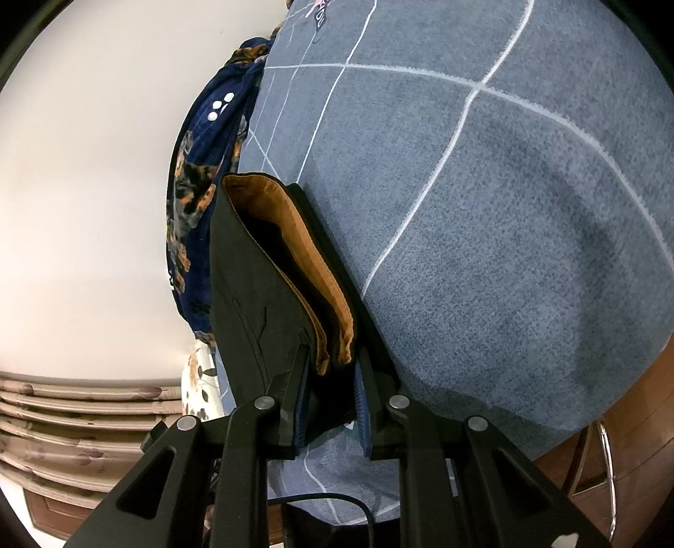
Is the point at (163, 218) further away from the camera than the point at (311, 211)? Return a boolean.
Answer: True
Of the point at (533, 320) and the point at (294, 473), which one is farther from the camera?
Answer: The point at (294, 473).
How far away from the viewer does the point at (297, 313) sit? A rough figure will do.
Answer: 12 cm.
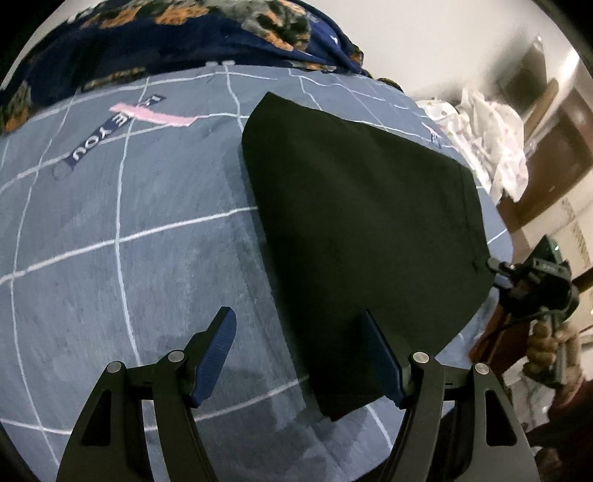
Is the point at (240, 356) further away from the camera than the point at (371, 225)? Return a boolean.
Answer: False
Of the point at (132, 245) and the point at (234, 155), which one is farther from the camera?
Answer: The point at (234, 155).
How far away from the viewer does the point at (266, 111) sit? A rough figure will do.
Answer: 17 cm.
